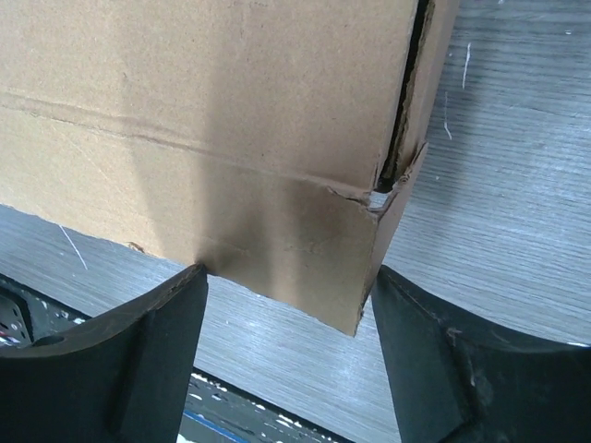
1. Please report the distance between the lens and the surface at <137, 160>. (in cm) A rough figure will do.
13 centimeters
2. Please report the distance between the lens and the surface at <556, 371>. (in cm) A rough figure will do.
5 centimeters
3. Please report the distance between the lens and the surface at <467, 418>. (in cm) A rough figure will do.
7 centimeters
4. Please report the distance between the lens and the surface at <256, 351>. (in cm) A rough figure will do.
28 centimeters
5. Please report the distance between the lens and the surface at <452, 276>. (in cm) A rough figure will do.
19 centimeters
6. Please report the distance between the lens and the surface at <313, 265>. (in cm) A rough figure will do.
12 centimeters
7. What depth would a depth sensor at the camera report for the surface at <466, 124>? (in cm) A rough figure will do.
16 centimeters
